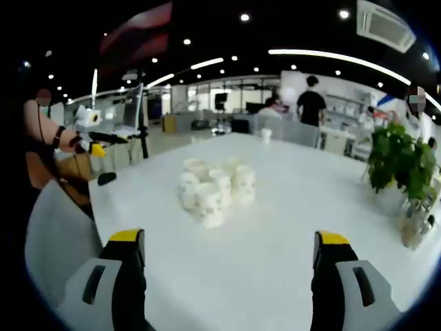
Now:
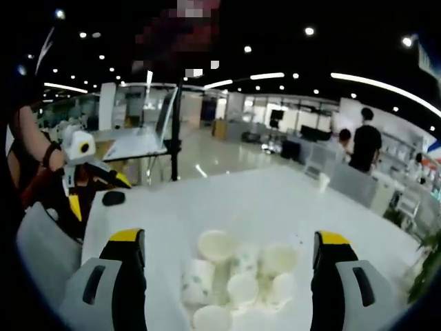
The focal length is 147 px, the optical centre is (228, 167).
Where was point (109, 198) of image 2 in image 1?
[102, 179]
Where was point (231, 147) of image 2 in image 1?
[183, 138]
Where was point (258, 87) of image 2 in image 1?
[199, 76]
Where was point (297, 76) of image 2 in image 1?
[236, 58]
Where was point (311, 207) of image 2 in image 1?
[259, 151]
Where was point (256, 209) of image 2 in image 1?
[216, 158]
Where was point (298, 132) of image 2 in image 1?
[243, 109]
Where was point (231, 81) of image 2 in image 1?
[173, 75]
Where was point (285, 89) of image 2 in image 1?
[226, 73]
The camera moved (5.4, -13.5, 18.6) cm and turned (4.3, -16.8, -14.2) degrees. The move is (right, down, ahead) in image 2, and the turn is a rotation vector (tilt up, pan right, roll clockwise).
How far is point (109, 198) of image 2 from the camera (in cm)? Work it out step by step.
Same point in image 1: (102, 179)
Lens distortion: too large to triangulate
Depth by eye ≈ 38.1 cm
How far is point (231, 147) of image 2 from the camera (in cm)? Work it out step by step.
Same point in image 1: (183, 138)
Lens distortion: small
With the camera's turn undone = (183, 138) rotated by (-4.3, 16.8, 14.2) degrees = (234, 146)
Shift in x = 234 - 231 = 3 px, too small to triangulate
Depth by eye ≈ 459.1 cm
